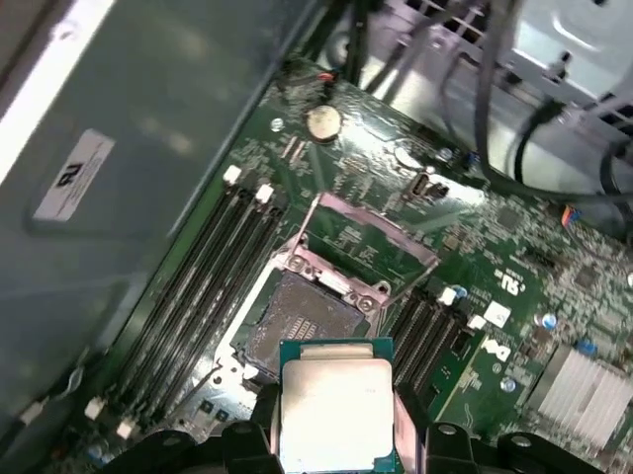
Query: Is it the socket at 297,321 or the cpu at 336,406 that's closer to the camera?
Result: the cpu
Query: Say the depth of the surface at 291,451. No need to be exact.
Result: 15 cm
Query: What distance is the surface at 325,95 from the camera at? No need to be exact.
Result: 23 cm
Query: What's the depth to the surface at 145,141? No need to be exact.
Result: 15 cm
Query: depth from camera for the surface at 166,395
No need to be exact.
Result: 23 cm
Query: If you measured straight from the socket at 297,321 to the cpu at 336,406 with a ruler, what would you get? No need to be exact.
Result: 8 cm
